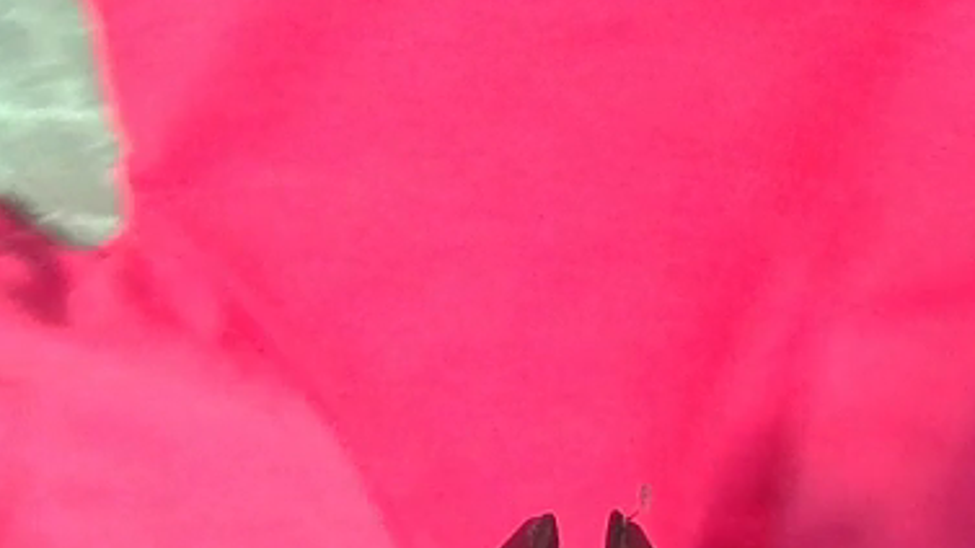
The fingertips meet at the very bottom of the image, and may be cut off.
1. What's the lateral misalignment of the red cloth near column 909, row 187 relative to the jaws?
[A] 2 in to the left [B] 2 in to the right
B
